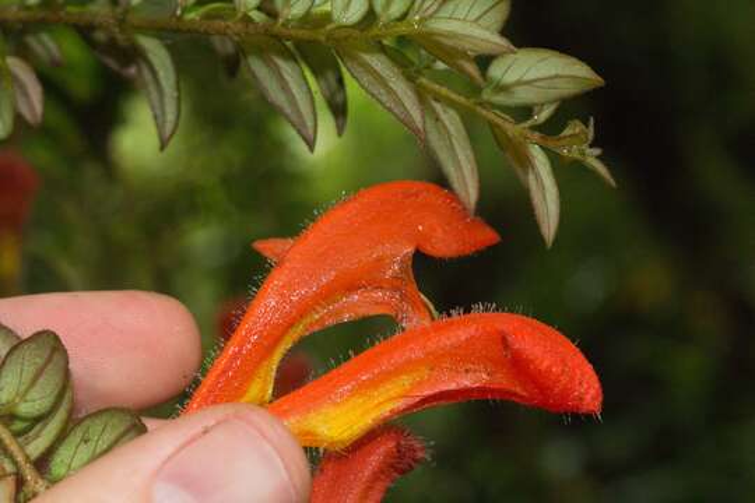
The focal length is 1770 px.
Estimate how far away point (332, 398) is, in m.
0.242
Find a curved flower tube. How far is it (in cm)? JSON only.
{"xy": [442, 377], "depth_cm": 24.3}
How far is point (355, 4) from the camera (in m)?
0.241
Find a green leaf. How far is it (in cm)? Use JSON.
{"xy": [537, 78], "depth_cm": 24.1}
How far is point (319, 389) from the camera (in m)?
0.242
